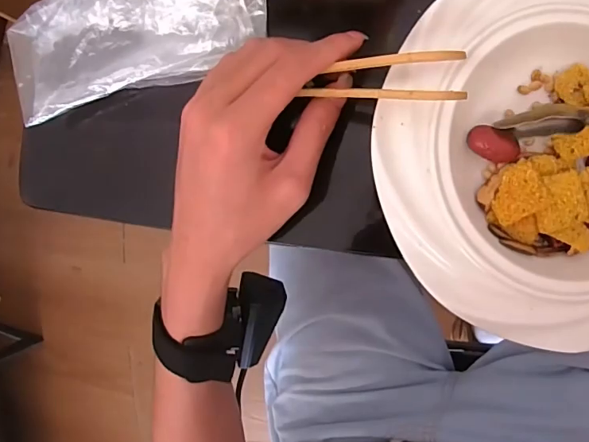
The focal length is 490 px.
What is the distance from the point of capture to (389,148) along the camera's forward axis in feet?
0.795

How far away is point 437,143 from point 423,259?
2.37 inches

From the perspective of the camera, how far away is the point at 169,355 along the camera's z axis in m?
0.307

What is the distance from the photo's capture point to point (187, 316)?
284mm

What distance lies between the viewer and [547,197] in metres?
0.241

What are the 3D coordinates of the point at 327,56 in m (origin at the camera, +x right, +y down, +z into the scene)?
(0.014, -0.080, 0.231)

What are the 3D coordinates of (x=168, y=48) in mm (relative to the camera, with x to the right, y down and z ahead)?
(-87, -107, 297)

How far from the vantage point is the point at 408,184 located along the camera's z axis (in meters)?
0.243

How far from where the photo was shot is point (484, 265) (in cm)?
23.8

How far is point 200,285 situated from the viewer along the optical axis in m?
0.274

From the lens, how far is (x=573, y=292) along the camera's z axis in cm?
22.8

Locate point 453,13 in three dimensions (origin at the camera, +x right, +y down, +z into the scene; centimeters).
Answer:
(7.9, -11.0, 23.2)

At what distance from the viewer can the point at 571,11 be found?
0.219m
